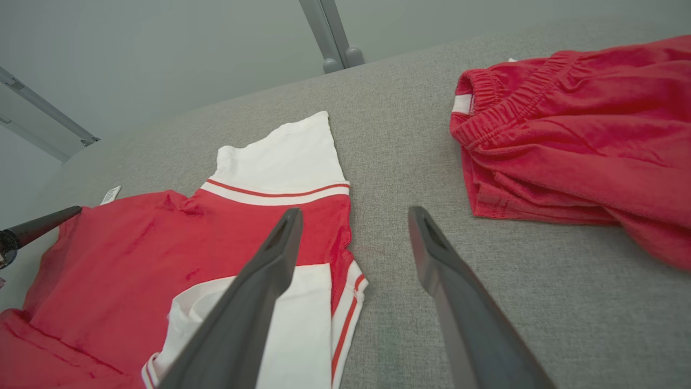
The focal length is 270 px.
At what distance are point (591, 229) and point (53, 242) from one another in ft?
1.870

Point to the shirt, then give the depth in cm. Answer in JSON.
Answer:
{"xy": [162, 243], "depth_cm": 25.6}

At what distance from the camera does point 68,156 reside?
89.0cm

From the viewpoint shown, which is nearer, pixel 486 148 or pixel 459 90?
pixel 486 148

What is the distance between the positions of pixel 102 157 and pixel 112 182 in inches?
5.22

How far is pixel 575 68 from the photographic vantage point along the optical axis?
6.52 inches

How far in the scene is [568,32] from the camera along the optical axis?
263 mm

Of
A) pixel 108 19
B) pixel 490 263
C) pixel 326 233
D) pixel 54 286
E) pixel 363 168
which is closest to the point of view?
pixel 490 263

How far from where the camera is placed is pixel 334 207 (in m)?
0.203

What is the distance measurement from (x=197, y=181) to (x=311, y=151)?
0.144 m

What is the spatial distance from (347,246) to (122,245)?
0.831 ft

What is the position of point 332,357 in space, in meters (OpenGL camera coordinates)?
(-0.006, -0.099, -0.157)

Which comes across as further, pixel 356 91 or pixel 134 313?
pixel 356 91

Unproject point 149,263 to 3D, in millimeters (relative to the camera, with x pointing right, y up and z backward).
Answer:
(-183, -68, -246)

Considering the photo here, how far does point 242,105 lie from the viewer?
39.1cm

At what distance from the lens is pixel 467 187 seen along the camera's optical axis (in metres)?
0.186

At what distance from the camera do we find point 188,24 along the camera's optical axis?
0.602 meters

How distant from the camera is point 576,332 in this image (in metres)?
0.128
